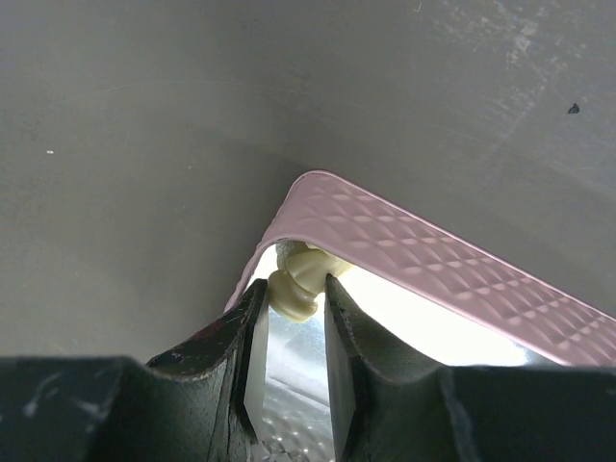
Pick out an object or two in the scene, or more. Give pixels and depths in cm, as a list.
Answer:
- pink tray (423, 261): 11.7 cm

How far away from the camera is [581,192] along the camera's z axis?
13.2 centimetres

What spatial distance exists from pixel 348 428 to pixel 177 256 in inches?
5.05

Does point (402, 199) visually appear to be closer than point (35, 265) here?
Yes

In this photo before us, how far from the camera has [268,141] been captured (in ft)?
0.471

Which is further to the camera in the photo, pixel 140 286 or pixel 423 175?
pixel 140 286

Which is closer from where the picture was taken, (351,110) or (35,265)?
(351,110)

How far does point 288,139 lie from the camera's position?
0.465 ft

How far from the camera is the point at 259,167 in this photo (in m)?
0.149

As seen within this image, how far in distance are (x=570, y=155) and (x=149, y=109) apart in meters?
0.153

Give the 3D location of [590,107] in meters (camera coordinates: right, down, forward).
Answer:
(0.090, -0.041, 0.119)

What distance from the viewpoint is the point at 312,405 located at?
8.06 inches

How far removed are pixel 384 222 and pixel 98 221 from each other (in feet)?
0.436

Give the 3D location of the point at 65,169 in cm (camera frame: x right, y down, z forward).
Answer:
(-10.7, -2.8, 16.5)

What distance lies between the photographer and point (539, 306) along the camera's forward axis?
12.8 cm

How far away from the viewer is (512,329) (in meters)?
0.106

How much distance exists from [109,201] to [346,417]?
0.144 meters

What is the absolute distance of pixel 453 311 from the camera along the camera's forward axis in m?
0.103
